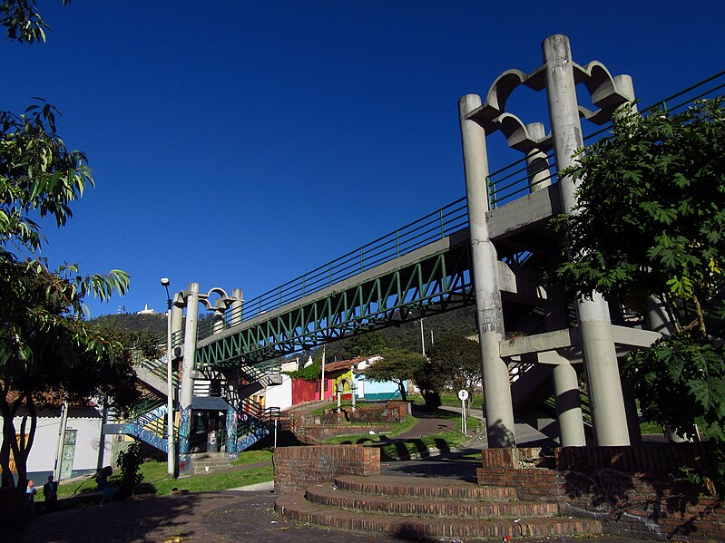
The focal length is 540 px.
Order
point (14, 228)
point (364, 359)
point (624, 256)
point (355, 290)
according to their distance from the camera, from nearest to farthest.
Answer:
point (14, 228) < point (624, 256) < point (355, 290) < point (364, 359)

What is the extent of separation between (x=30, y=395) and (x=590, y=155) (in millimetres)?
16451

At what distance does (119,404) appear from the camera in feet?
74.7

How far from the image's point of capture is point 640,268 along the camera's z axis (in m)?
7.15

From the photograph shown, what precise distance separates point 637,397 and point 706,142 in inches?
128

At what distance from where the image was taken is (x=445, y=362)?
46500mm

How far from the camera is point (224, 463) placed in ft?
97.3

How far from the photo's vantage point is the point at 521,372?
18.0 metres

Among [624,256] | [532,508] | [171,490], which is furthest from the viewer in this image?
[171,490]

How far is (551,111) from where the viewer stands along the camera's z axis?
13.9 metres

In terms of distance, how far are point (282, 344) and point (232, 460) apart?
30.0 feet

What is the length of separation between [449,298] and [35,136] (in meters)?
14.8

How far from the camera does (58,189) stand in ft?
18.6

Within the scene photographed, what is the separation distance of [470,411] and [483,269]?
39824 mm

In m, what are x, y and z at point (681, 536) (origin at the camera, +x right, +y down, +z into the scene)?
(4.16, 3.45, 6.98)

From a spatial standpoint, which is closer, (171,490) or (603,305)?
(603,305)

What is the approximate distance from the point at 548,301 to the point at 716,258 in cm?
1020

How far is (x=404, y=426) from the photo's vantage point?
131ft

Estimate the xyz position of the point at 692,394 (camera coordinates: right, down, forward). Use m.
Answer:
(3.72, 1.39, 6.04)

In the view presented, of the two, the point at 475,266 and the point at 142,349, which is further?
the point at 142,349

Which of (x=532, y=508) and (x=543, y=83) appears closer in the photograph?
(x=532, y=508)

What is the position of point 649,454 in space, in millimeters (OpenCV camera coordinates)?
(4057, 2594, 7582)

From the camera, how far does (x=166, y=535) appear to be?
9.62 m
